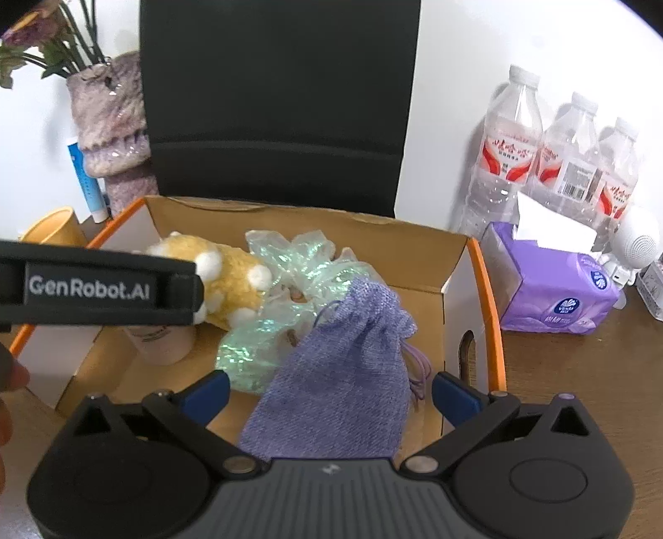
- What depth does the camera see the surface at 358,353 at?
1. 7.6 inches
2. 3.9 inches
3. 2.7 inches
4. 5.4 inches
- 1.
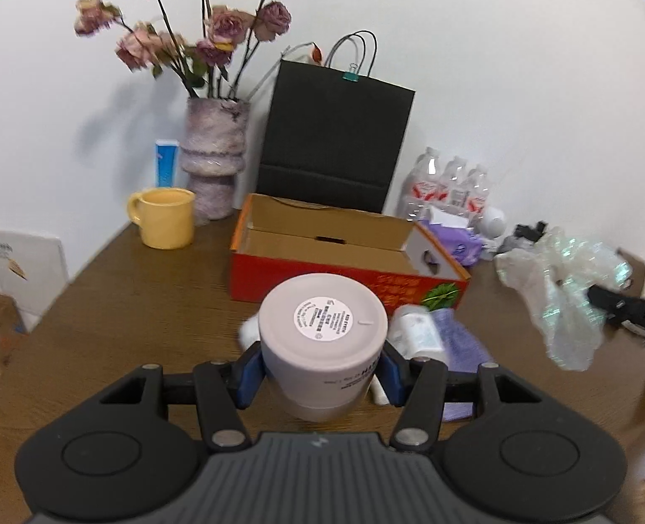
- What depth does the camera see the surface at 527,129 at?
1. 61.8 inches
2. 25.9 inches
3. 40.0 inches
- 2.
